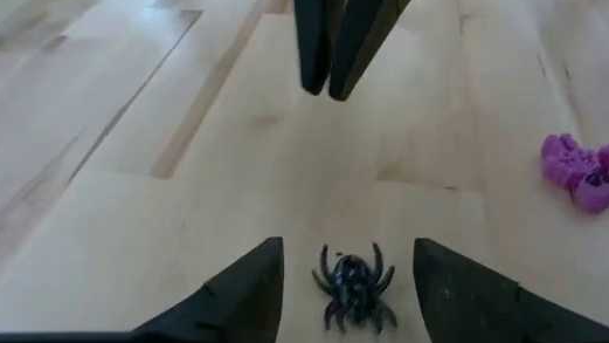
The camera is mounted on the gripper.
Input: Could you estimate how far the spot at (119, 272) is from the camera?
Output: 0.135 m.
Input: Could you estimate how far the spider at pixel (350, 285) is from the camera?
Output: 0.124 m.
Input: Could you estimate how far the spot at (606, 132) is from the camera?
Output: 0.169 m.
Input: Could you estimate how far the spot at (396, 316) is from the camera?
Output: 0.118 m.
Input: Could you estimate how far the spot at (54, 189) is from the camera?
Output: 0.164 m.
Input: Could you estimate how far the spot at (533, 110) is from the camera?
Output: 0.182 m.
